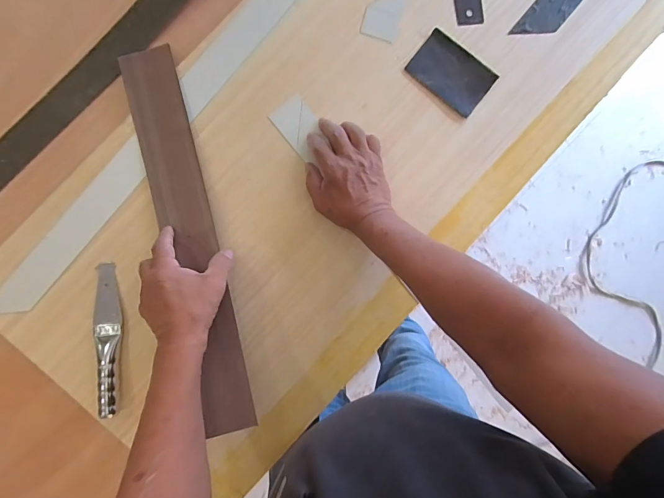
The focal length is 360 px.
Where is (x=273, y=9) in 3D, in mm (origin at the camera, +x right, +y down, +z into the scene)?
(-83, -338, 516)

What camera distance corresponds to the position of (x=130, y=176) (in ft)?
1.640

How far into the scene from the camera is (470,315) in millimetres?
342

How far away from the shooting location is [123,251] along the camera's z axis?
0.499 m

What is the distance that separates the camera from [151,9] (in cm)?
52.2

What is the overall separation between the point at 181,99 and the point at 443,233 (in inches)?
16.13

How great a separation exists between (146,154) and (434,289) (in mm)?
414

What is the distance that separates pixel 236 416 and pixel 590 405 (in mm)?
363

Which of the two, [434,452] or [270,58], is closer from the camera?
[434,452]

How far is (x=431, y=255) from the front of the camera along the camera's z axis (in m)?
0.393

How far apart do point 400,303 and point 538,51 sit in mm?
427

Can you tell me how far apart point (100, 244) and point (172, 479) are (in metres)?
0.319

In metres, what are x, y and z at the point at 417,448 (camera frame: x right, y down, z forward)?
(0.070, 0.163, 0.298)

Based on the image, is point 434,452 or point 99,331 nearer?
point 434,452

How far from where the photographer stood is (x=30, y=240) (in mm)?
490

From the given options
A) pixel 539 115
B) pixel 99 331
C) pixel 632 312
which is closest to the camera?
pixel 99 331

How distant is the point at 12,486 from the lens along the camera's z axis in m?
0.503

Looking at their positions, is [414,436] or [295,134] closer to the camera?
[414,436]

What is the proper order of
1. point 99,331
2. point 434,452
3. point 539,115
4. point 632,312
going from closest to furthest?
1. point 434,452
2. point 99,331
3. point 539,115
4. point 632,312

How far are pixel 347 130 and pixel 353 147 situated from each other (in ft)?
0.098

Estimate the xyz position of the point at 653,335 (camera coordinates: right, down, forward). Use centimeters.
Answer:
(124.4, 33.5, 141.4)

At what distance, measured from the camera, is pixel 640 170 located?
1.425 metres

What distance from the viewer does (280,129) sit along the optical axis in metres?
0.512
